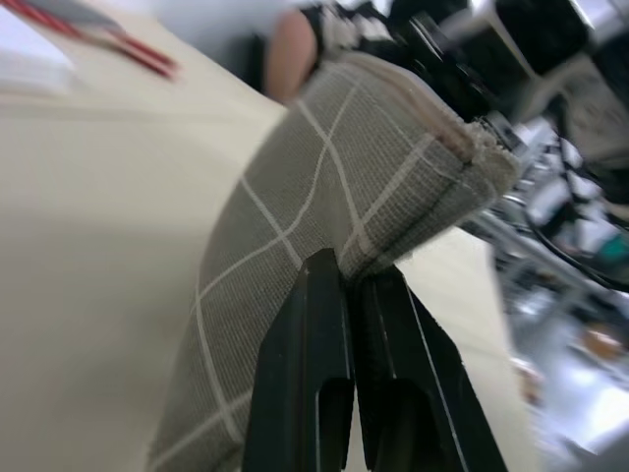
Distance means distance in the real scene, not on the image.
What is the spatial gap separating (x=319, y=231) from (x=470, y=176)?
0.046m

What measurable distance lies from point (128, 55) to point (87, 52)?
0.063 metres

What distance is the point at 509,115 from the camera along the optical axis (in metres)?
0.208

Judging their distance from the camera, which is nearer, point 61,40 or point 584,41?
point 584,41

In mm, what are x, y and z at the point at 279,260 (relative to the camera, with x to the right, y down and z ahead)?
(-9, 6, 111)

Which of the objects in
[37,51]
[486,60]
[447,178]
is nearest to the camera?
[447,178]

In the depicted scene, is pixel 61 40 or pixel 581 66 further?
pixel 61 40

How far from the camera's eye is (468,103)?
21.0 centimetres

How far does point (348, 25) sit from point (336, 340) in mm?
956

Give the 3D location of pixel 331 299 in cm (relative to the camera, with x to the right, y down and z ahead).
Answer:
(0.3, 1.1, 6.7)

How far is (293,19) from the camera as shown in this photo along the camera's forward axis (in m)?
0.872

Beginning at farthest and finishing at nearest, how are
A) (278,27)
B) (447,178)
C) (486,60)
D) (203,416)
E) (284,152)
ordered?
1. (278,27)
2. (486,60)
3. (284,152)
4. (203,416)
5. (447,178)

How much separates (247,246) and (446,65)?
15.6 cm

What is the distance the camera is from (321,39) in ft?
2.891

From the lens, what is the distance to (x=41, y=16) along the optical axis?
389mm

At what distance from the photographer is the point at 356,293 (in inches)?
2.81

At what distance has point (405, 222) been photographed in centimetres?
7.1

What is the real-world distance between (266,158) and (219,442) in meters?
0.097

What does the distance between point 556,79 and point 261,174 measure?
16.3cm

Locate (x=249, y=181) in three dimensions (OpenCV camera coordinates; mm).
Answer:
(-24, -21, 147)

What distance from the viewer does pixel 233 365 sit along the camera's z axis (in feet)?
0.315

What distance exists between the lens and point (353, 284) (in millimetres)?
74

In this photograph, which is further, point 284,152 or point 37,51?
point 37,51
